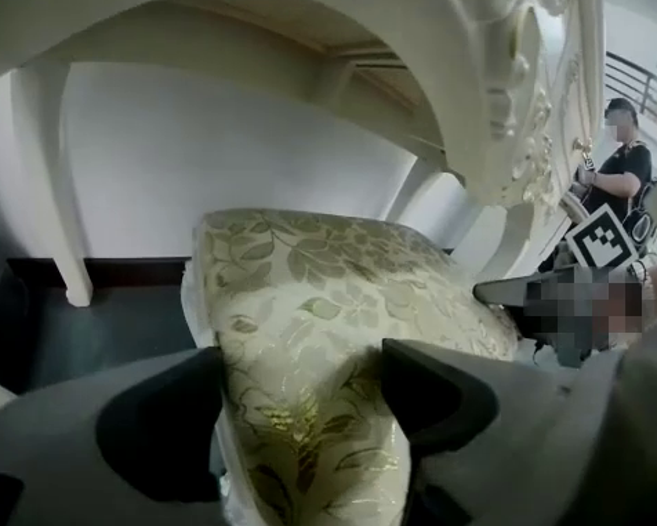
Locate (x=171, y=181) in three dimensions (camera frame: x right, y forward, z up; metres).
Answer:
(-0.319, 0.335, 0.166)

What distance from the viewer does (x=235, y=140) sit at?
35.2 cm

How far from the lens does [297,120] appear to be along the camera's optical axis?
38.9 cm

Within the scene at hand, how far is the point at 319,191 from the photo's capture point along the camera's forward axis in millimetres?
555

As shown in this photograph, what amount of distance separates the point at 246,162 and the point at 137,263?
0.38 metres

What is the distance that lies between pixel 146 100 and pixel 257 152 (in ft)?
0.79

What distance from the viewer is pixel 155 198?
335 mm

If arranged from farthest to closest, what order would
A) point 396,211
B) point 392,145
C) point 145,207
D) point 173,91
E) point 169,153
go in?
point 396,211 → point 392,145 → point 145,207 → point 169,153 → point 173,91

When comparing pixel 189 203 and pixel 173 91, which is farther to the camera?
pixel 189 203

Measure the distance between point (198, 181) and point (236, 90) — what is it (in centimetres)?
20.2

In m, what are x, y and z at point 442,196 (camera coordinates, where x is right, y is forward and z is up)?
(0.547, 0.917, 0.305)

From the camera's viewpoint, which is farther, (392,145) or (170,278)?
(392,145)

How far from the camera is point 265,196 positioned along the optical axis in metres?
0.48

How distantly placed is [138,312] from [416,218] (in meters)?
1.08

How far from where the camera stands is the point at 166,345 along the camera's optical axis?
380 millimetres

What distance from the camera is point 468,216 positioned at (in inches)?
46.81

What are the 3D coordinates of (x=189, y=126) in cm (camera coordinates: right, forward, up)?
(-25.2, 28.6, 25.5)

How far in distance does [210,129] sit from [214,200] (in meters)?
0.16

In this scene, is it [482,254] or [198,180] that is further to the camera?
[482,254]

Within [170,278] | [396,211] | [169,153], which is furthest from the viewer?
[396,211]

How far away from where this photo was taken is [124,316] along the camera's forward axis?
1.187ft

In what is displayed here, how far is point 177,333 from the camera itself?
0.41m
